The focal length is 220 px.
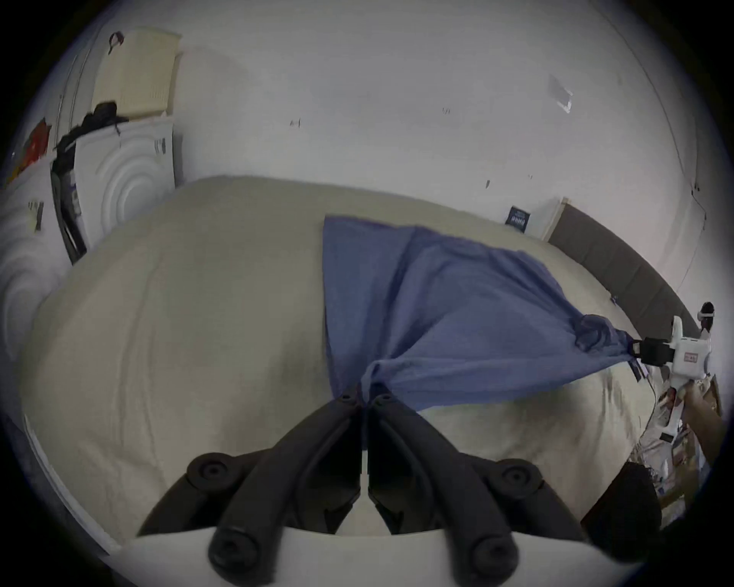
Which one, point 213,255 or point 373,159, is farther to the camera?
point 373,159

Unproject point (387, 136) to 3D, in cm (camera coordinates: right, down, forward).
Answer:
(8.6, -69.8, 79.0)

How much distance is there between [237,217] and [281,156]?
0.577 metres

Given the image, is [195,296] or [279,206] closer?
[195,296]

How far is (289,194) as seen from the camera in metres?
0.637

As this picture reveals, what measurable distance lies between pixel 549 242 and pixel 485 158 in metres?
0.711

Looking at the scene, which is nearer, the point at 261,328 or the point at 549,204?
the point at 261,328

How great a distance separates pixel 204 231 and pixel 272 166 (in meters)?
0.656

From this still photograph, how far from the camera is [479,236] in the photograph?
67.7 centimetres

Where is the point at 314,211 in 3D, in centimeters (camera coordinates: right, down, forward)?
(-13.9, -22.1, 53.7)

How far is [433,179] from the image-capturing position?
0.926m

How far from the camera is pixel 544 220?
1.071 m

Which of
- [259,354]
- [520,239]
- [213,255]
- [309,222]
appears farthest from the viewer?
[520,239]

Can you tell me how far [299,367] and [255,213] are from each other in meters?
0.434

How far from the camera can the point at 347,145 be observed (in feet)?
2.645

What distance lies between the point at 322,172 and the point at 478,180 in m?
0.780

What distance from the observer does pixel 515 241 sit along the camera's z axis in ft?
2.554

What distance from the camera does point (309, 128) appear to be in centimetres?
74.2

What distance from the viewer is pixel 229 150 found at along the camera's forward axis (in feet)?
2.420

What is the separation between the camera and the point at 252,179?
30.19 inches

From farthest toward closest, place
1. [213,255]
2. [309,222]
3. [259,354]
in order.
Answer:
[309,222] → [213,255] → [259,354]

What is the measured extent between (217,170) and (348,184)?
66.9 cm

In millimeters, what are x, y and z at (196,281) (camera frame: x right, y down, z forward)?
(-257, -19, 260)
